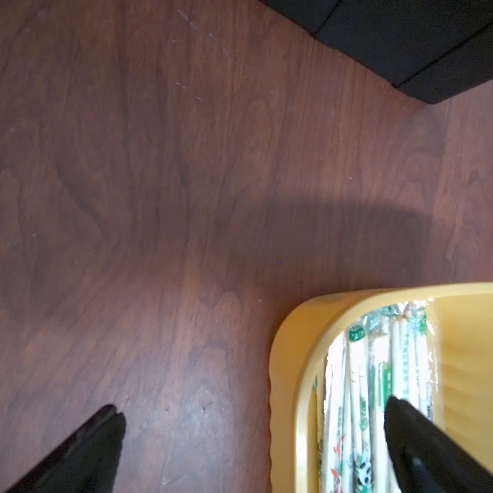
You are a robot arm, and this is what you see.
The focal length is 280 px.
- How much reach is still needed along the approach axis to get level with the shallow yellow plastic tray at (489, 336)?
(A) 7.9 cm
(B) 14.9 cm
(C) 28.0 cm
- A
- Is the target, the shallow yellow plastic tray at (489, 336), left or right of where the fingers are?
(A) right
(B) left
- A
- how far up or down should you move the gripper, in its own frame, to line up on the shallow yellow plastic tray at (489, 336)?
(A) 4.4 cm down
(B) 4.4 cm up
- A
